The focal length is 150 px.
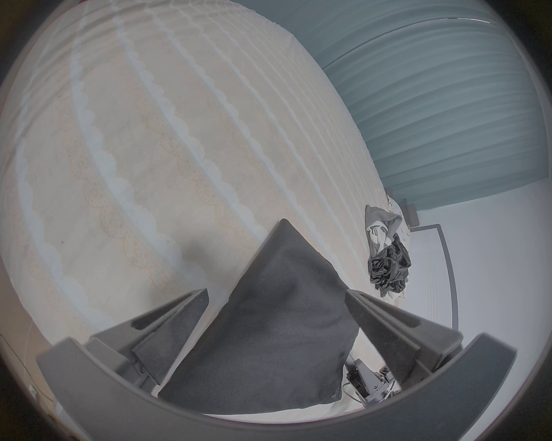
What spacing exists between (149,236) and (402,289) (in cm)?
76.2

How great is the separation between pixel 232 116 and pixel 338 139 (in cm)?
40.1

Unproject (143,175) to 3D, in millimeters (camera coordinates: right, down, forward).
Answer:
(-106, -36, 93)

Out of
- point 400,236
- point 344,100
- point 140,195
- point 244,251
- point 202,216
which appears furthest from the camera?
point 344,100

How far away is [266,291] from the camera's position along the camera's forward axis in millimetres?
132

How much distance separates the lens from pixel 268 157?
0.633 ft

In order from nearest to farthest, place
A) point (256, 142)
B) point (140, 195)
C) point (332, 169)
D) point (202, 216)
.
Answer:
point (140, 195) < point (202, 216) < point (256, 142) < point (332, 169)

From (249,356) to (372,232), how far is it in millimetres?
478

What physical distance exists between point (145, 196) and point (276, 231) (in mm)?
130

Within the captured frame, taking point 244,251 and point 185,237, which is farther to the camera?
point 244,251

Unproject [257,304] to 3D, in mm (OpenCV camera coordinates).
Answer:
(-16, 75, 123)

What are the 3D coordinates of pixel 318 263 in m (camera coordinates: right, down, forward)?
(0.056, 0.057, 0.185)

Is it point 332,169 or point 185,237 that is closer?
point 185,237

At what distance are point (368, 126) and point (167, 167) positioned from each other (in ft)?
5.07

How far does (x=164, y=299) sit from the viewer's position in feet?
0.29

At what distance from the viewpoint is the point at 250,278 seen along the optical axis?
0.13m

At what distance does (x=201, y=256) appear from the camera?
0.12 meters

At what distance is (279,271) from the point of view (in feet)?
0.48

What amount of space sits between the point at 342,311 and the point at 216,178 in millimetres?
270

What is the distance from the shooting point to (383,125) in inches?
38.66

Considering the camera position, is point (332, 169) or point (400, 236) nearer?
point (332, 169)

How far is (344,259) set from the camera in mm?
293

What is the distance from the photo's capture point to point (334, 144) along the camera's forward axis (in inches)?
15.45
